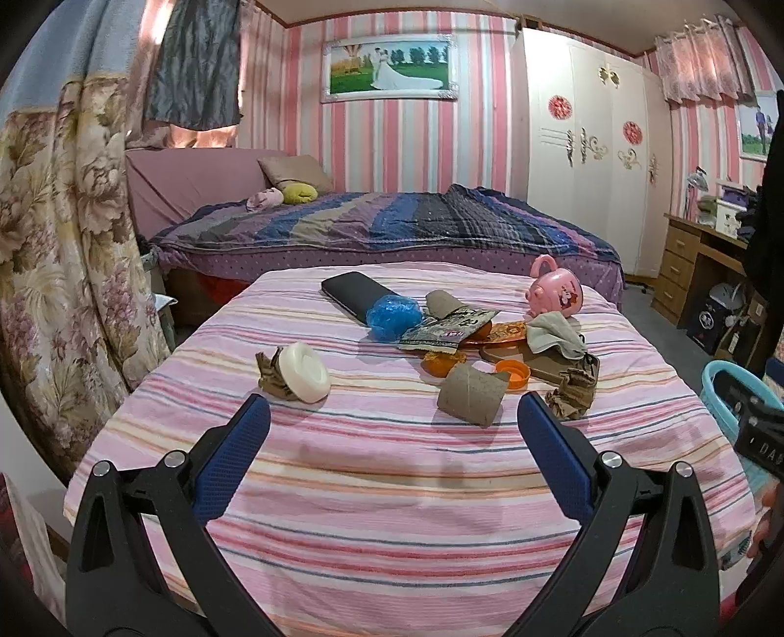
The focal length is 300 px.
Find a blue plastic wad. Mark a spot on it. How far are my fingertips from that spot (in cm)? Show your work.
Where the fingertips would meet: at (391, 390), depth ≈ 13.1 cm
Blue plastic wad: at (393, 316), depth ≈ 35.9 cm
Forward = object depth − fingertip depth = 35.9 − 13.1 = 22.8 cm
Right of the fingertips ≈ 0.2 cm
Down from the fingertips ≈ -3.0 cm
Total distance = √(forward² + right² + down²) = √(22.8² + 0.2² + (-3.0)²) = 23.0 cm
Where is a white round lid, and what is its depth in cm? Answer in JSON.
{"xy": [304, 372], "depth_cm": 26.8}
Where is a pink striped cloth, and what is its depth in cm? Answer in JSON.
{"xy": [392, 490], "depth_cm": 19.3}
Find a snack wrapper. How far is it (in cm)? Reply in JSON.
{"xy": [449, 333], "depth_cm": 32.9}
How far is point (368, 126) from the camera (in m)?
2.518
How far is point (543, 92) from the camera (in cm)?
166.9
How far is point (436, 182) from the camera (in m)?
2.674
